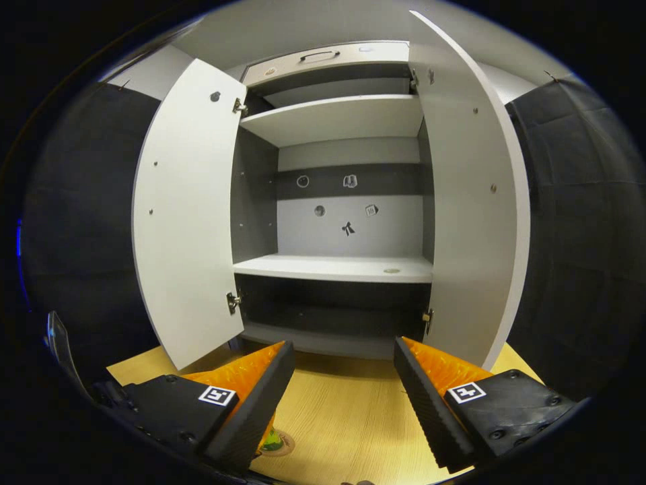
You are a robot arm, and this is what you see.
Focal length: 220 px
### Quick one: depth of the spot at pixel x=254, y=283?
24.7 in

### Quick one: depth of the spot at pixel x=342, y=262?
22.1 in

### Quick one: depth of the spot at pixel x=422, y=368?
3.5 in

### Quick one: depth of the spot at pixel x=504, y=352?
17.0 in

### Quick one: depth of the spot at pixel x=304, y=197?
27.7 in

